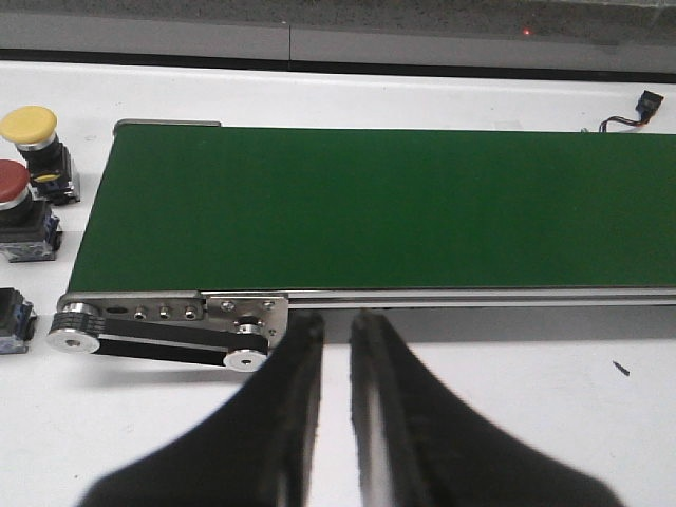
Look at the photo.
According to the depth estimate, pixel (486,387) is 0.360m from the camera.
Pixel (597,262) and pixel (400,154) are 0.155m apart.
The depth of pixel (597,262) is 0.345m.
